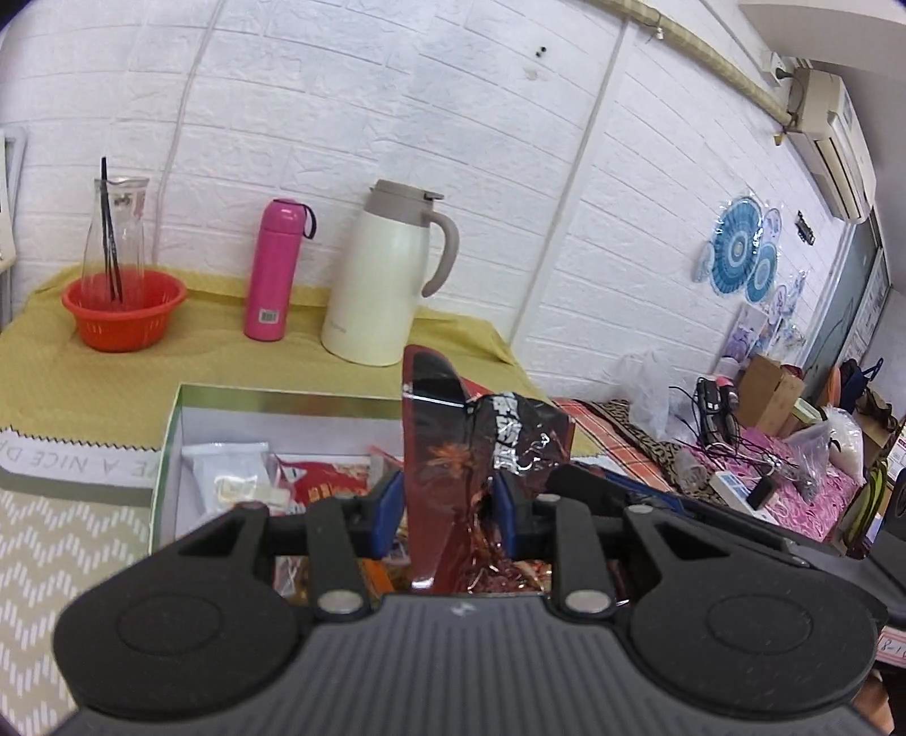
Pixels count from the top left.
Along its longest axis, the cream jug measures 0.263 m.
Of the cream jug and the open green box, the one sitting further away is the cream jug.
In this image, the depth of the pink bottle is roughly 0.519 m.
